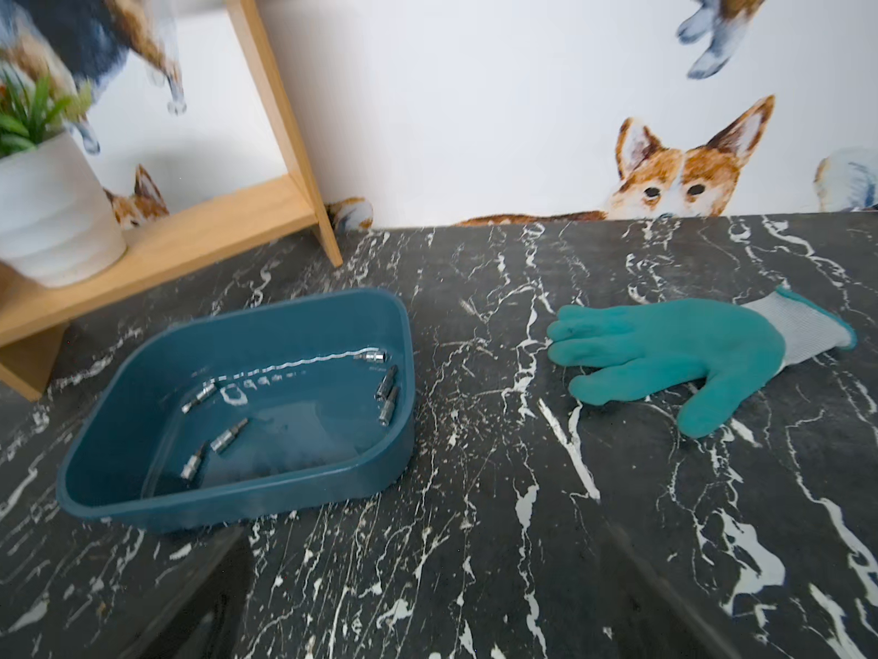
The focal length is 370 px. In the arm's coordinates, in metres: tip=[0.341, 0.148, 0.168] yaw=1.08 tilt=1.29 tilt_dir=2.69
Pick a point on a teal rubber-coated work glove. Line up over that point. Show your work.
Teal rubber-coated work glove: at (656, 346)
Going straight down, the gripper lands at: (471, 658)
Offset right in the image ≈ 0.167 m
Offset up in the image ≈ 0.179 m
Image right, in the arm's axes = (cos(yaw), sin(yaw)) = (cos(1.08), sin(1.08)) = (0.471, 0.882)
Image up, in the arm's axes = (-sin(yaw), cos(yaw)) = (-0.882, 0.471)
Move = offset right × image right + offset up × image up = 0.167 × (0.471, 0.882) + 0.179 × (-0.882, 0.471) = (-0.079, 0.232) m
New position = tip + move = (0.341, 0.148) + (-0.079, 0.232) = (0.262, 0.380) m
Length of the move = √((-0.079)² + 0.232²) = 0.245 m
Lined up before the move (within 0.02 m)? 0.245 ≥ 0.02, so no
